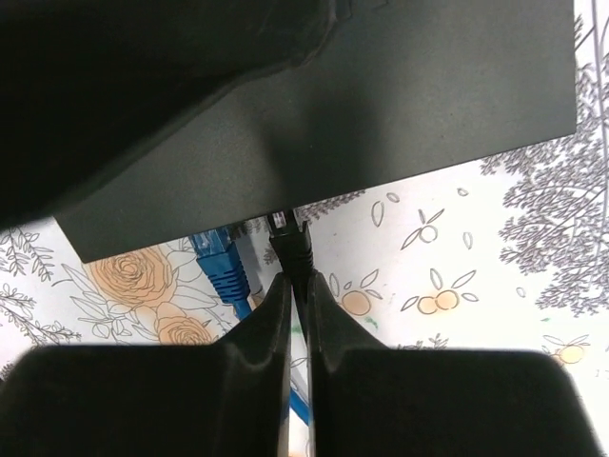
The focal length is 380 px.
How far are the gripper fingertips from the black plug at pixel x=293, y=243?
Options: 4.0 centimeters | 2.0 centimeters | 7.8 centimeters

2.0 centimeters

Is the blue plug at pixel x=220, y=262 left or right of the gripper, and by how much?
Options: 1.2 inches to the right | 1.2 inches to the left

1.2 inches to the left

